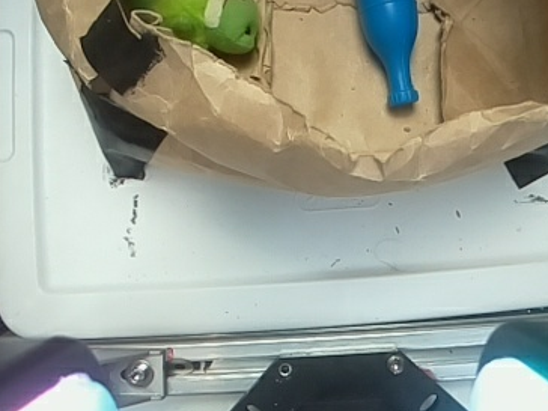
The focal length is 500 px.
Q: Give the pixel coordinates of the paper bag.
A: (x=316, y=142)
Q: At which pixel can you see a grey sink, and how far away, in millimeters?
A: I'd need a view that shows the grey sink, and this one doesn't.
